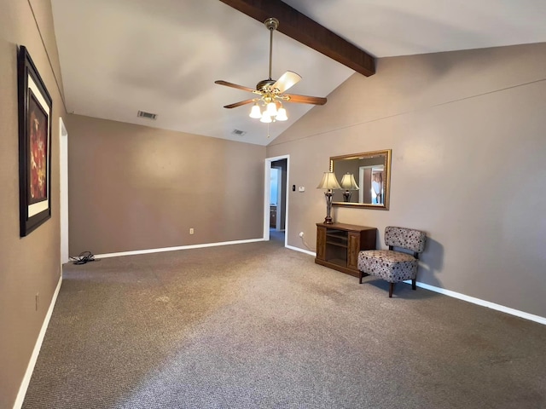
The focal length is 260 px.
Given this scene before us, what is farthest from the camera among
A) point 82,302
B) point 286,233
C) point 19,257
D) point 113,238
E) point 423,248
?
point 286,233

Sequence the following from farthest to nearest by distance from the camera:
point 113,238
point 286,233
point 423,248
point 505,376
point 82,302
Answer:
point 286,233, point 113,238, point 423,248, point 82,302, point 505,376

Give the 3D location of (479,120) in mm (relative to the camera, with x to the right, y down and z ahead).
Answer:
(2389, -970, 2945)

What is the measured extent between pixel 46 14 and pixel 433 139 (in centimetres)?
435

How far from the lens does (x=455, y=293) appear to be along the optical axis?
317 centimetres

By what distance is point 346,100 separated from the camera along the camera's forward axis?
4.44m

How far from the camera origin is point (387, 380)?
1714mm

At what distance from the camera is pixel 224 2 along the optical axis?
2443 mm

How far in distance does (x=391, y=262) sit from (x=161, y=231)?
4189mm

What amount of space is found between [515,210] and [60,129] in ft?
18.3

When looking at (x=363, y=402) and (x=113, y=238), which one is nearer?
(x=363, y=402)

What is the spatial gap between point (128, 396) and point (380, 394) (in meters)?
1.54

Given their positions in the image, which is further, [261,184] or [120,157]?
[261,184]

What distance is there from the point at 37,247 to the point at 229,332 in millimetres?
1662

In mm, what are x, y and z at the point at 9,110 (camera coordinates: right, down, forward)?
(-1355, -485, 1313)

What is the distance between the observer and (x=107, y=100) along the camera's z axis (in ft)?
13.1

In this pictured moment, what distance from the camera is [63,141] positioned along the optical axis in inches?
160

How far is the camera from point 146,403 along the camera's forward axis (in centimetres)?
147

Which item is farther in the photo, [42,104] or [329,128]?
[329,128]

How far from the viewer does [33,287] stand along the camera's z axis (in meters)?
1.84

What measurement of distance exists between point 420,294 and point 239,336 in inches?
94.0

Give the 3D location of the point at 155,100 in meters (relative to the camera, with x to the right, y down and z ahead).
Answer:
(-1.93, -1.70, 4.20)

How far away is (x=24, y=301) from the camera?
159 centimetres
